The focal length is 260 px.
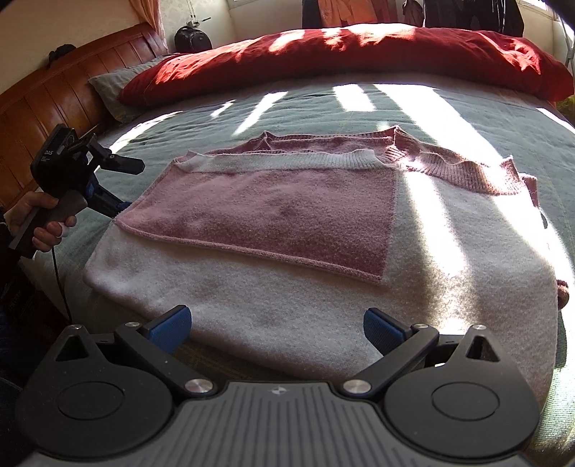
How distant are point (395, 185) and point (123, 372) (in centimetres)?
23.0

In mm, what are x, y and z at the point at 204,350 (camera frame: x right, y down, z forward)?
(-55, 77, 184)

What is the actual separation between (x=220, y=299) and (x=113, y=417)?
0.156 m

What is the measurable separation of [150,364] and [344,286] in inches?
5.51

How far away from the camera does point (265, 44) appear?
2.433 ft

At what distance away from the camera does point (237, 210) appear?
246 mm

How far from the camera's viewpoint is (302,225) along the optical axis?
0.694 feet

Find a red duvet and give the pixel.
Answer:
(359, 50)

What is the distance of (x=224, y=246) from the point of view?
224mm

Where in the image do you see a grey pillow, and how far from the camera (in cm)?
(111, 86), 99.3 cm

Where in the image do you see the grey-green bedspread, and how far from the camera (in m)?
(467, 119), 0.333 m

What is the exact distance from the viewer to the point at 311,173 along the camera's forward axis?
25.9 cm

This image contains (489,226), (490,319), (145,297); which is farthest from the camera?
(145,297)

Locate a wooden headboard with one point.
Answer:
(54, 96)

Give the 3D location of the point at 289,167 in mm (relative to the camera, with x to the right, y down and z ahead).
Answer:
(12, -85, 277)

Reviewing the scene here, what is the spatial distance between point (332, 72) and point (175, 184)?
23.50 inches

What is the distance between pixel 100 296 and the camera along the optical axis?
24.9cm

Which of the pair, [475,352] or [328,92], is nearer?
[475,352]

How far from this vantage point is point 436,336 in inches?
2.95

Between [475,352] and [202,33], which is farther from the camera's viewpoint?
[202,33]

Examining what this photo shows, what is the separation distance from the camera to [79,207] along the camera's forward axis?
0.273 metres
